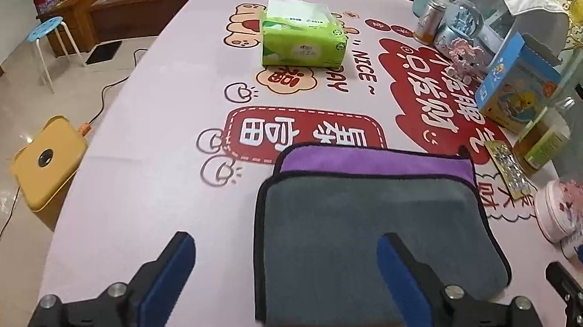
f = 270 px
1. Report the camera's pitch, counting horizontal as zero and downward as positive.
56°
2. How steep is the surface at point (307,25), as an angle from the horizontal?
10°
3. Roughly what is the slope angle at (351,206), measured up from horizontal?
4°
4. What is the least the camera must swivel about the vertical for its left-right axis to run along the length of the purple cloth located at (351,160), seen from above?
1°
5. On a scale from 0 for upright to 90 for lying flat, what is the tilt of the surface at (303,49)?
2°
